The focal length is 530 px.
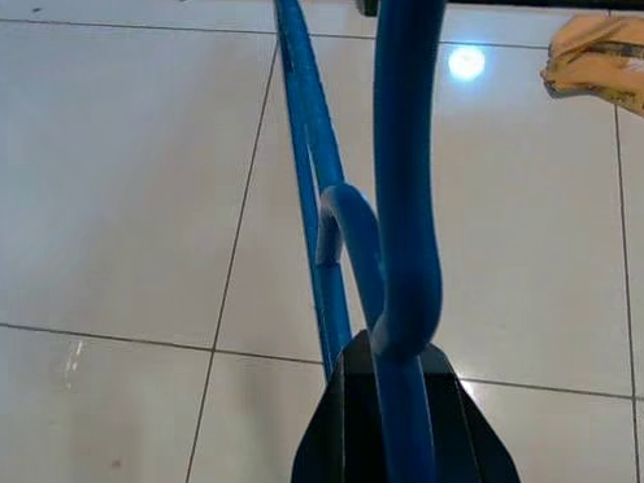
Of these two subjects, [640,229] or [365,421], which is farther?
[640,229]

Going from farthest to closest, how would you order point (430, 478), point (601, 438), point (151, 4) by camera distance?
point (151, 4) > point (601, 438) > point (430, 478)

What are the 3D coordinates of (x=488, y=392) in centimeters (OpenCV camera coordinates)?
(24.0, 21.7, 74.0)

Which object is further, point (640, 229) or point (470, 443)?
point (640, 229)

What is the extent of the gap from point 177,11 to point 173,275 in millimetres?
508

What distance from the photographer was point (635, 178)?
82.7 centimetres

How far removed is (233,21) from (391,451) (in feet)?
3.337

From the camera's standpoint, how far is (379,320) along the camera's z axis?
7.0 cm

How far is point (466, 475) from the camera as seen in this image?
0.067 meters

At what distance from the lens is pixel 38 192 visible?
0.903 metres

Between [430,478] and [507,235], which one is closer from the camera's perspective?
[430,478]

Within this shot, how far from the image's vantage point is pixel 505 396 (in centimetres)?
73.7

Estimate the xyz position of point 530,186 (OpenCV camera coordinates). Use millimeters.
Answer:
(334, -88, 836)

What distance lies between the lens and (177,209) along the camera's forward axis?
868 mm

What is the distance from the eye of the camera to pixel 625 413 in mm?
716

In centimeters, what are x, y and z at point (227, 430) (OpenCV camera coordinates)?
(-13.4, 27.0, 74.8)

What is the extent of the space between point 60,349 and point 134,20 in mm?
608

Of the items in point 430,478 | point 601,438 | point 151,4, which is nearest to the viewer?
point 430,478

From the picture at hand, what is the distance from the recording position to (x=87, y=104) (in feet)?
3.094

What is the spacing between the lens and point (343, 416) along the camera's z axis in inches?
2.86

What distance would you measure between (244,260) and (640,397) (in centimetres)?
61.3

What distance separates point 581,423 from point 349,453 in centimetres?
77.6
